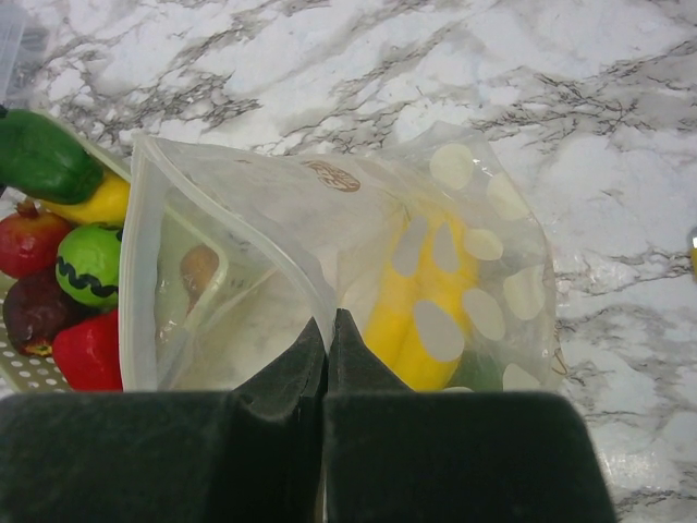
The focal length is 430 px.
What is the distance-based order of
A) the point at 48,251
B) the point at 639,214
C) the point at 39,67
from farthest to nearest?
the point at 39,67
the point at 48,251
the point at 639,214

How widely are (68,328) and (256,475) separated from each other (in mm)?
427

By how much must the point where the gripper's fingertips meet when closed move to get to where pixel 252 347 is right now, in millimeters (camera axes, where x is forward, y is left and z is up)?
(241, 84, -56)

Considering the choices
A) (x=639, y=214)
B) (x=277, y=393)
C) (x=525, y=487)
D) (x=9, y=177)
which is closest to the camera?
(x=525, y=487)

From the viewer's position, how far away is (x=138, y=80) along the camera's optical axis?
491mm

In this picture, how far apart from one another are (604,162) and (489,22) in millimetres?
159

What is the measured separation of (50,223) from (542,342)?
46.9cm

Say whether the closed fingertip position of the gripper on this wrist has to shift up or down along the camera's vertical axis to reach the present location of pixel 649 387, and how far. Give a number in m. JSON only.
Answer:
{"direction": "down", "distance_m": 0.065}

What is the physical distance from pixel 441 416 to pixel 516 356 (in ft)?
0.931

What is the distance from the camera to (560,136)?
0.335 meters

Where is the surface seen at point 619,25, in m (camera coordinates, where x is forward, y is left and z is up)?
(0.335, -0.212, 0.189)

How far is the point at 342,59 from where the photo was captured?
40.9cm

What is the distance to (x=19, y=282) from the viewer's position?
15.68 inches

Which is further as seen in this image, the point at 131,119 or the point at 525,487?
the point at 131,119

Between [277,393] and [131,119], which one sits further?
[131,119]

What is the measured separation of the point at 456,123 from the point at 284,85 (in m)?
0.178

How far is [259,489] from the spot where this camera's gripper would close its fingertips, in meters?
0.101

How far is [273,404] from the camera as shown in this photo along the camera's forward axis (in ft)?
0.237

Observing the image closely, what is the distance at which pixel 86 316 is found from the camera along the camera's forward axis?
405 millimetres

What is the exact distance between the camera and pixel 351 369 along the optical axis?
9.1cm

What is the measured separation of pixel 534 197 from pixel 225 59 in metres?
0.346

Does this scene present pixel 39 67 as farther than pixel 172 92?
Yes

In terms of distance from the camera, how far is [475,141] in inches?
13.98

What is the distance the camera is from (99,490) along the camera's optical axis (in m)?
0.029

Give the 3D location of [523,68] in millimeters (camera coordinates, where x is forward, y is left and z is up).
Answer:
(353, -143, 163)

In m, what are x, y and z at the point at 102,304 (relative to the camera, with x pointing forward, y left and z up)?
(0.385, 0.225, -0.037)

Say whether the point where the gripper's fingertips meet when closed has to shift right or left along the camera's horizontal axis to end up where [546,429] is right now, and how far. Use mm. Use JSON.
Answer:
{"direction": "right", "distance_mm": 21}
